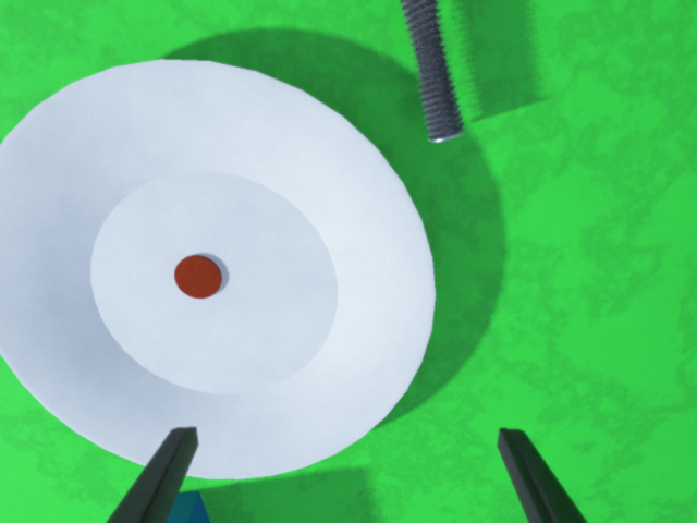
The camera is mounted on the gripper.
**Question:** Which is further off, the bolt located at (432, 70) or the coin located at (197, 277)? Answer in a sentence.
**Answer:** Of the bolt located at (432, 70) and the coin located at (197, 277), the more distant from the viewpoint is the coin.

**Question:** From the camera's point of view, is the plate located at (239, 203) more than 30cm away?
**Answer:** No

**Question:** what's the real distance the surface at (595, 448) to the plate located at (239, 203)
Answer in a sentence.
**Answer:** The distance from the surface at (595, 448) to the plate located at (239, 203) is 25.0cm.

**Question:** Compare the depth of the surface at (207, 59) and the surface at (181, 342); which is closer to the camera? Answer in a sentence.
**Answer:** Of the surface at (207, 59) and the surface at (181, 342), the shallower in depth is the surface at (207, 59).

